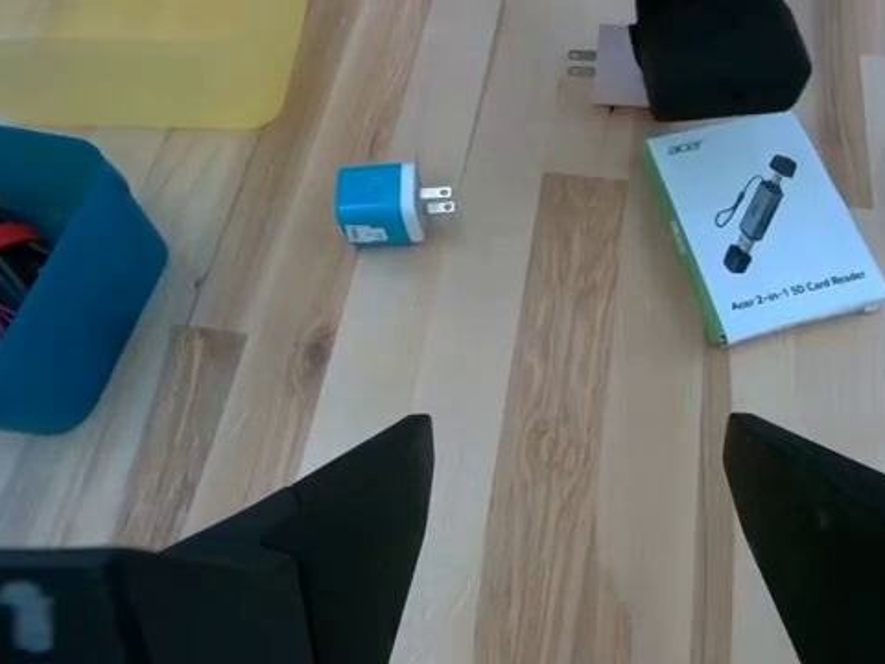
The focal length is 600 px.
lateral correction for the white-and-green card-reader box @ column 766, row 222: right
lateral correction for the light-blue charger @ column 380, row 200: left
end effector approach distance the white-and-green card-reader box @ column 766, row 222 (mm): 206
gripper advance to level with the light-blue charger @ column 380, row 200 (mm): 194
